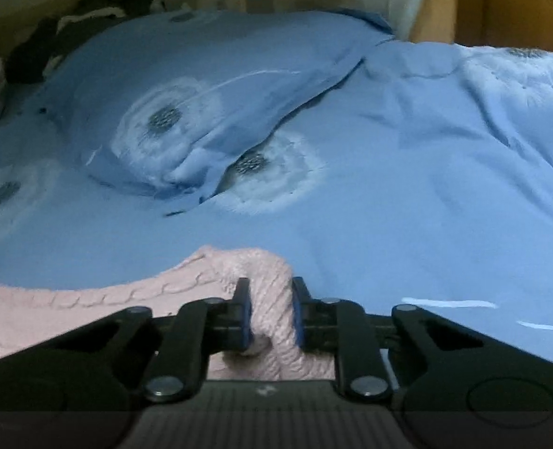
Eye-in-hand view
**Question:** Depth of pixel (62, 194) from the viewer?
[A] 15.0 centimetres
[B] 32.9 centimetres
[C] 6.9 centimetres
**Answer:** [B] 32.9 centimetres

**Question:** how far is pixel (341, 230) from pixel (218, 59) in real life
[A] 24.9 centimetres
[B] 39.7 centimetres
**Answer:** [A] 24.9 centimetres

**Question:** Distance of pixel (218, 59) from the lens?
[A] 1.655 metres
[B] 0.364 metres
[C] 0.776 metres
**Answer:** [B] 0.364 metres

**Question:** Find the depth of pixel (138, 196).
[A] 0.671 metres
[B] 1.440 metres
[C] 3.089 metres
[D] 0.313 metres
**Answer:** [D] 0.313 metres

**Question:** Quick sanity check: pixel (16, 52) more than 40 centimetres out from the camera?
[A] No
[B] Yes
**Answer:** [B] Yes

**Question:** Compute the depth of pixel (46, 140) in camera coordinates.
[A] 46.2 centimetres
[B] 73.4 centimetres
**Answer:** [A] 46.2 centimetres

